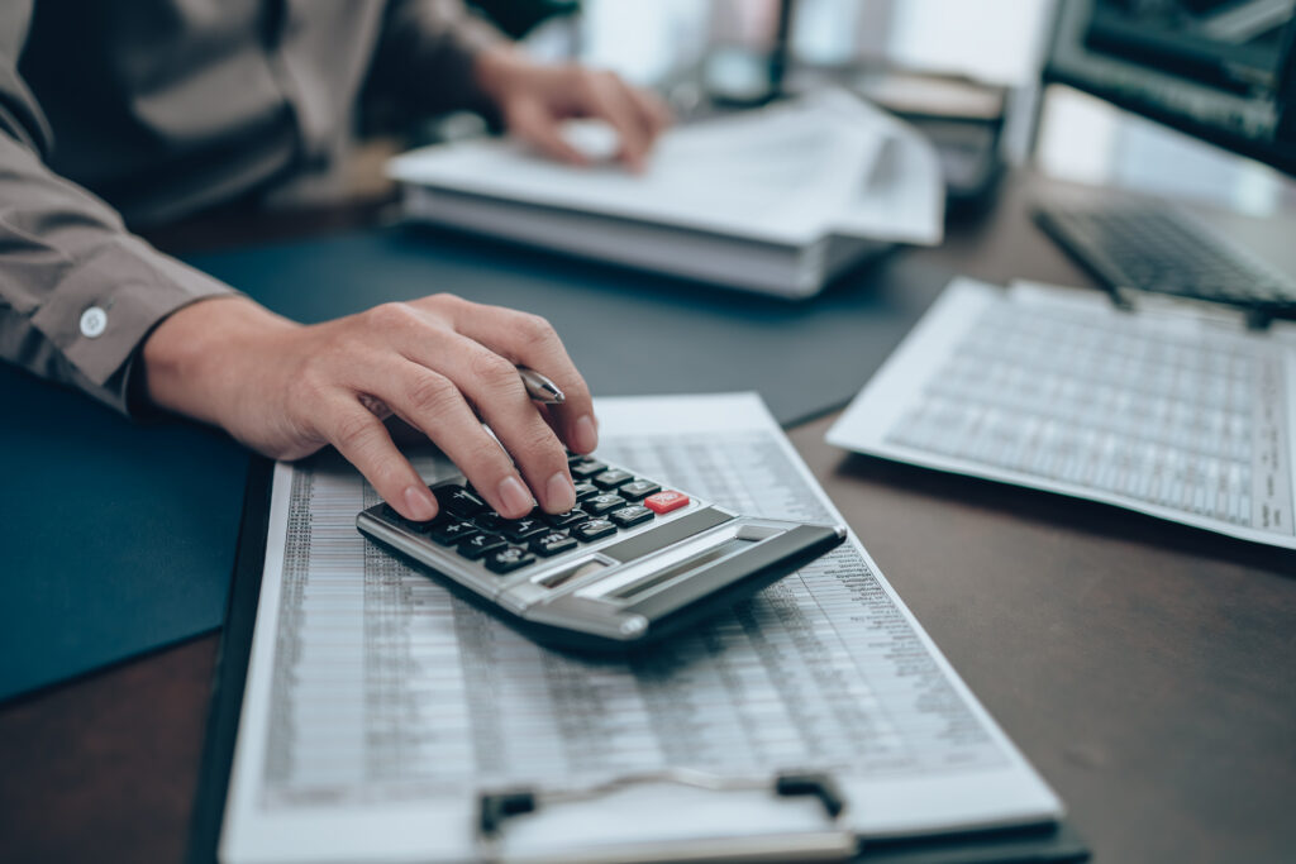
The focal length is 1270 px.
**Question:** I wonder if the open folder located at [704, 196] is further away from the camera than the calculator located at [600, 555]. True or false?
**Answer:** true

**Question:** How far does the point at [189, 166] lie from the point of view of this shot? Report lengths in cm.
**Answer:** Roughly 94.7 cm.

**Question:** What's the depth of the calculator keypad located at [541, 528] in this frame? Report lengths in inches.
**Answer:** 19.1 in, roughly.

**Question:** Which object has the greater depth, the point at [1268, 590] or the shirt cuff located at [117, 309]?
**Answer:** The shirt cuff located at [117, 309] is the more distant one.

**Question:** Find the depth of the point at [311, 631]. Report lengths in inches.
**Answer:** The camera is 17.4 in from the point at [311, 631].

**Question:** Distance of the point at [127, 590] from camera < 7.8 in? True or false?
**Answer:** false

